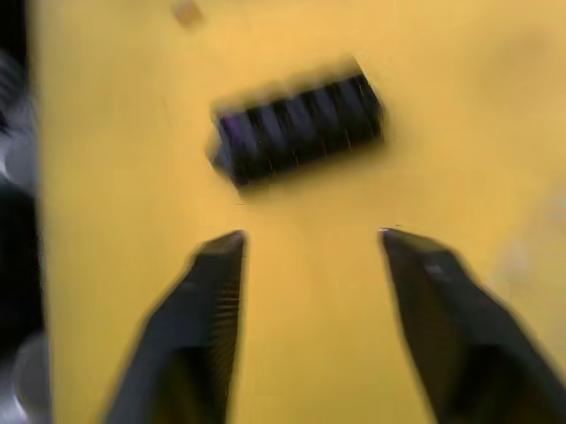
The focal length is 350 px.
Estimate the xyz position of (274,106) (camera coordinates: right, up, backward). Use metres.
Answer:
(-0.004, 0.060, -0.193)

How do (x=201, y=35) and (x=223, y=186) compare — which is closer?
(x=223, y=186)

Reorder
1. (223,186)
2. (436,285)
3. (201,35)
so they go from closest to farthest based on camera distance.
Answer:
(436,285), (223,186), (201,35)

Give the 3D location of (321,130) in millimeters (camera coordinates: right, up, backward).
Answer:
(22, 45, -187)

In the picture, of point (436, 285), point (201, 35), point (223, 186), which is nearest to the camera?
point (436, 285)

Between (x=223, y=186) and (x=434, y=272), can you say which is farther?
(x=223, y=186)

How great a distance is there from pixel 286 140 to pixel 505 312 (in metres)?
0.138

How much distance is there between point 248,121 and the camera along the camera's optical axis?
0.626 feet

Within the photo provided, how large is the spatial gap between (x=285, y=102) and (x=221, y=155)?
0.046 meters

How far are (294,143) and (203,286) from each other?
0.428ft

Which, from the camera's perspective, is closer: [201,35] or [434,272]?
[434,272]

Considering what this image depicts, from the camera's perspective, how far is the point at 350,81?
0.640 ft

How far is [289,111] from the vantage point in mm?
190

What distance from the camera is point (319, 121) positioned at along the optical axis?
187 millimetres

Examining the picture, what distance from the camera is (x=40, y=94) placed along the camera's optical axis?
0.251 meters

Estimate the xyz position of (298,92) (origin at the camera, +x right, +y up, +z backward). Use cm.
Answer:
(1.0, 6.9, -19.5)

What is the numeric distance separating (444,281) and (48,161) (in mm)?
251

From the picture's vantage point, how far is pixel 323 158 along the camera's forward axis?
19.8cm

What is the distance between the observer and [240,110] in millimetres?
195

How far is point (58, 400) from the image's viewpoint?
177mm

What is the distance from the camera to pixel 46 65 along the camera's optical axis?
0.261m

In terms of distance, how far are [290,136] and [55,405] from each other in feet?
0.605
